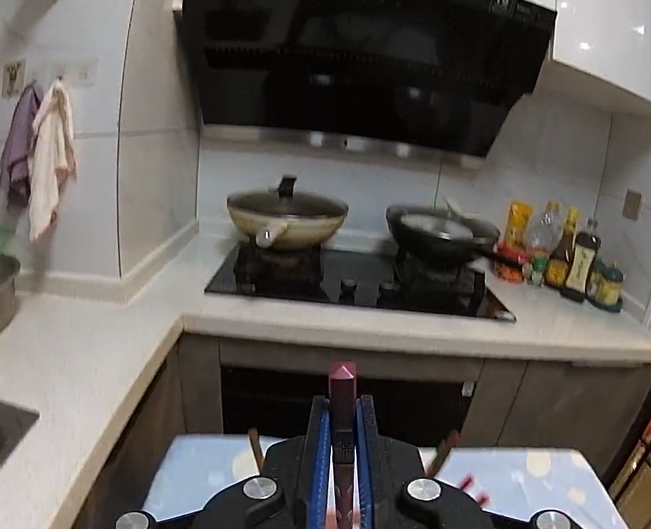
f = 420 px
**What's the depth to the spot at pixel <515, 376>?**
Approx. 89.9 centimeters.

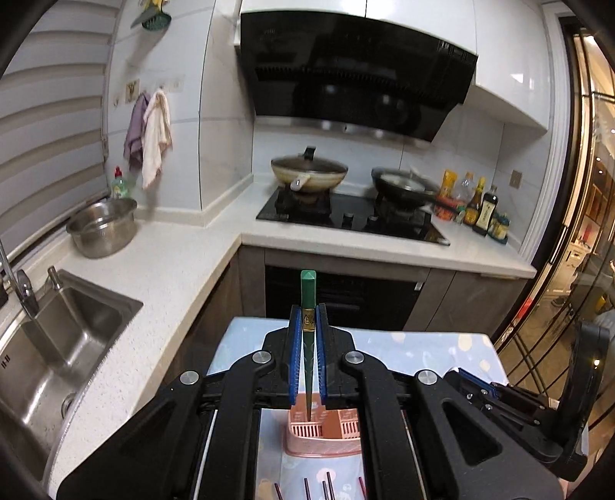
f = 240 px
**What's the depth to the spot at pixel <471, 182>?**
Approx. 104.8 centimeters.

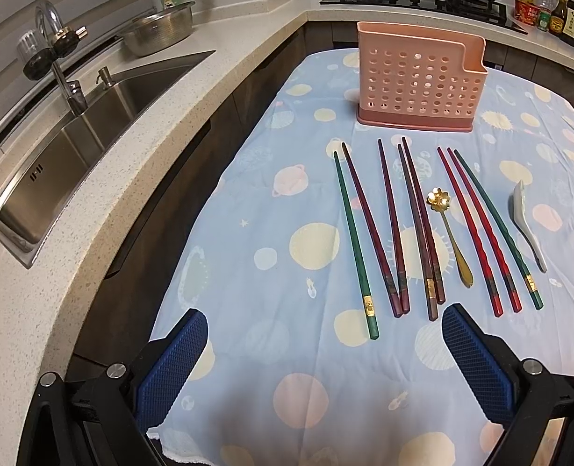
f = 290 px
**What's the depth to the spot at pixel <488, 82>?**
Approx. 43.4 centimeters.

